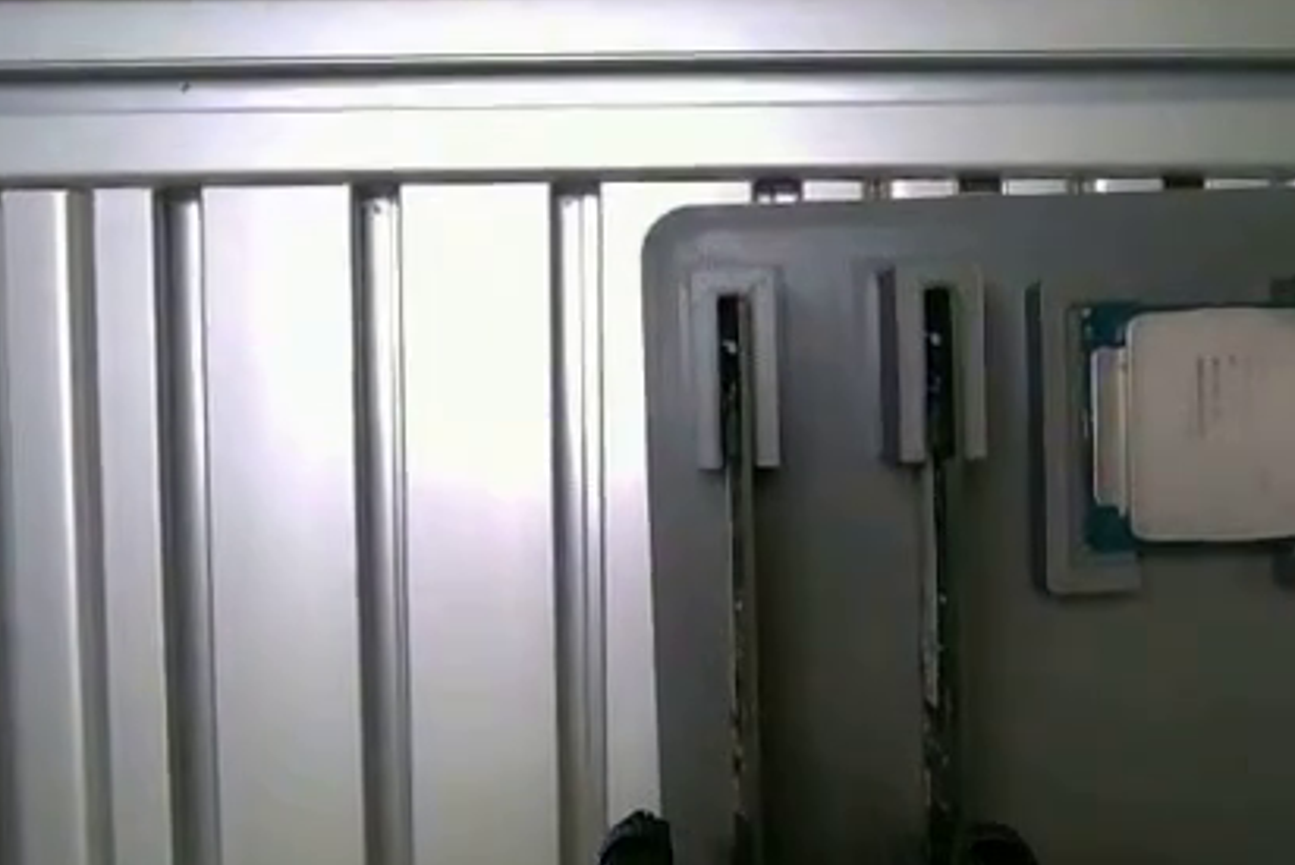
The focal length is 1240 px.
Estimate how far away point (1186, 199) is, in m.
0.232
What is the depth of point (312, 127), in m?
0.242
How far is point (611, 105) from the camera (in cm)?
24.2
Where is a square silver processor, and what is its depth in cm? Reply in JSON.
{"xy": [1230, 410], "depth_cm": 22.1}
